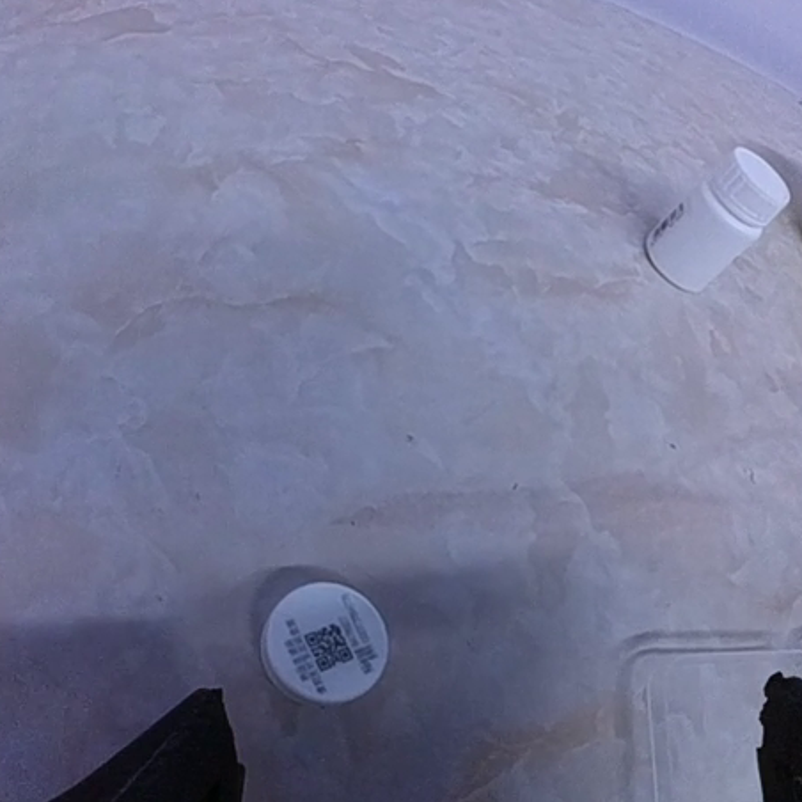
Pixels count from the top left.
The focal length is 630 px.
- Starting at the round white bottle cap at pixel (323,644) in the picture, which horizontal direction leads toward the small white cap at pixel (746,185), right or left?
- right
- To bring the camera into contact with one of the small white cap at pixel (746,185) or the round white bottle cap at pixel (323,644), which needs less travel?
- the round white bottle cap
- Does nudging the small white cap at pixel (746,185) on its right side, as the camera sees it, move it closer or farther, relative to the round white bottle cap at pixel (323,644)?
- closer
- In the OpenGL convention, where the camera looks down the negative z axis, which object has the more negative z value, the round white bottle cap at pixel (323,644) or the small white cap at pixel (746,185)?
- the small white cap
